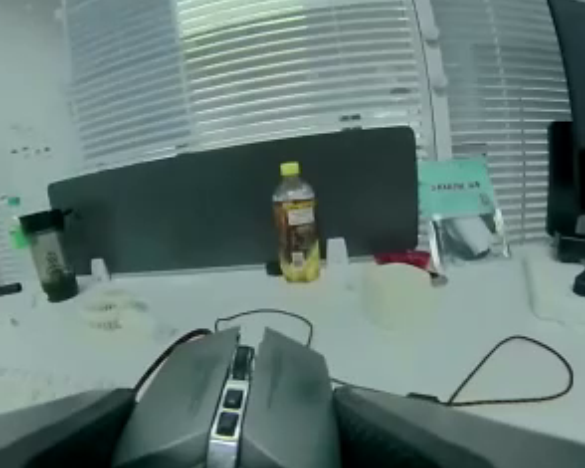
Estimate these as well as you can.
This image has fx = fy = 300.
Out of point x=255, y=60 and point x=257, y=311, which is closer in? point x=257, y=311
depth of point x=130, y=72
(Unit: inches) 22.8 inches
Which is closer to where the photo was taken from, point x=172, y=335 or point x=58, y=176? point x=172, y=335
